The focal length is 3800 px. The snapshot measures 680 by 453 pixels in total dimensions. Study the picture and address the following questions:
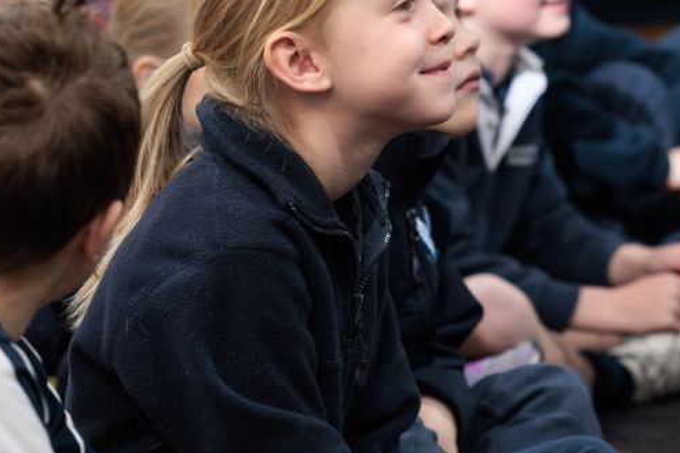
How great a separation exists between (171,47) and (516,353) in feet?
2.08

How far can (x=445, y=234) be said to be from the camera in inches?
198

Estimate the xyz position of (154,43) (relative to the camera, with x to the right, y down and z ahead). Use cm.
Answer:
(-24, -24, 501)

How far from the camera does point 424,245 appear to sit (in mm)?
4450

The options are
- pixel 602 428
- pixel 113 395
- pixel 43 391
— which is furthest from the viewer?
pixel 602 428

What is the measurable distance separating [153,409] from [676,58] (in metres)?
3.74

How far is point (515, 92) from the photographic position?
217 inches

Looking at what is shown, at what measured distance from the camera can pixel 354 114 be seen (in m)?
3.73

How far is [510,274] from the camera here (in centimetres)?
539

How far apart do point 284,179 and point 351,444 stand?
0.36 m

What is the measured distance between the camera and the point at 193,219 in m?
3.46

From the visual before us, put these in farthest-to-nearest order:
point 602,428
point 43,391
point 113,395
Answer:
1. point 602,428
2. point 113,395
3. point 43,391

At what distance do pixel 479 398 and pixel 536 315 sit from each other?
26.6 inches

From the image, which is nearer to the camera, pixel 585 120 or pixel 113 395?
pixel 113 395

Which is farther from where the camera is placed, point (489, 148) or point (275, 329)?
point (489, 148)

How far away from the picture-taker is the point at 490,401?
185 inches

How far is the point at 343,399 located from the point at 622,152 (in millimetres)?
2655

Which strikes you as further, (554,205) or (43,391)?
(554,205)

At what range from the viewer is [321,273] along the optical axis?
3.52 m

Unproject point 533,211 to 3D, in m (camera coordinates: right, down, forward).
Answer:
(0.29, -0.02, 5.79)

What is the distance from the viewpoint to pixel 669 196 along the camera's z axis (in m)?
6.52

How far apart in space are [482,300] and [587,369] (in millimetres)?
572

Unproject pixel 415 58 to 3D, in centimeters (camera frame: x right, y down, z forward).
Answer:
(7, -16, 370)
